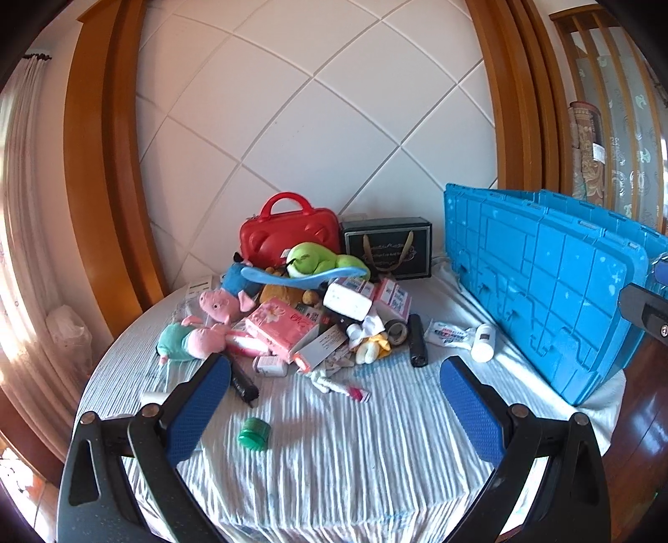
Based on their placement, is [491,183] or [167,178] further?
[491,183]

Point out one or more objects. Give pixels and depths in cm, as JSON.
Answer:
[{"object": "tabletop", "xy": [355, 451], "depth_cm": 31.0}]

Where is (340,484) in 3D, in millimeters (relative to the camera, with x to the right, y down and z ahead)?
(10, 266, 262)

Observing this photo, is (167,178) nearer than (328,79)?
No

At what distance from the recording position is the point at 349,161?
2.823ft

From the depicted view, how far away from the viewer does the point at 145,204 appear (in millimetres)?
791

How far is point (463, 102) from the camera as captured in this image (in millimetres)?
760

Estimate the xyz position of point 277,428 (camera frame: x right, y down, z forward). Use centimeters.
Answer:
(-8.7, 23.3, 35.7)

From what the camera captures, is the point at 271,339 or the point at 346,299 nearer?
the point at 271,339

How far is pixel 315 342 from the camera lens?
47.7cm

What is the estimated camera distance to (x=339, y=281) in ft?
1.662

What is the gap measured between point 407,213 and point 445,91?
1.848 ft

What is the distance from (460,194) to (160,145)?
1075mm

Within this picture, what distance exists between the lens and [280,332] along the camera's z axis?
0.455m

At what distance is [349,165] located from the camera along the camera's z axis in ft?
2.840

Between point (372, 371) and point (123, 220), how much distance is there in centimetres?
103.6

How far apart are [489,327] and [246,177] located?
894 mm

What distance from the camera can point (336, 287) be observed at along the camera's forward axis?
49.5cm
